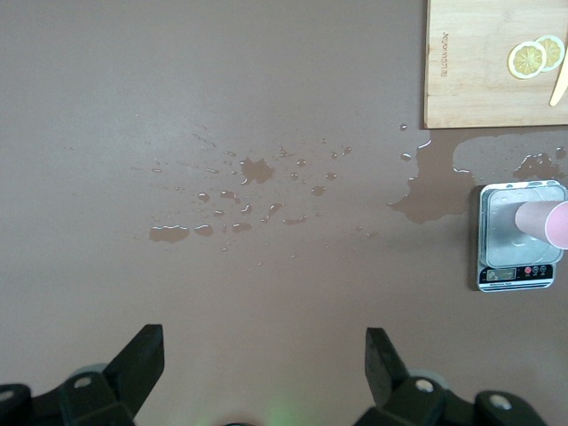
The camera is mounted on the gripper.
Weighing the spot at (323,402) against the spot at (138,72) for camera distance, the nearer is the spot at (138,72).
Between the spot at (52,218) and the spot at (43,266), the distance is 9.5 centimetres.
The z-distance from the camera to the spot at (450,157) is 61.5 centimetres.
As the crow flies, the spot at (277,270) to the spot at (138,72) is 42.2 centimetres.
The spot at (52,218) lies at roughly 61.8 centimetres from the camera.
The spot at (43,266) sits 63.4 centimetres from the camera.
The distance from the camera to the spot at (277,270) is 64.6 centimetres.
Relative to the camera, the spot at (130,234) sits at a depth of 62.7 centimetres.
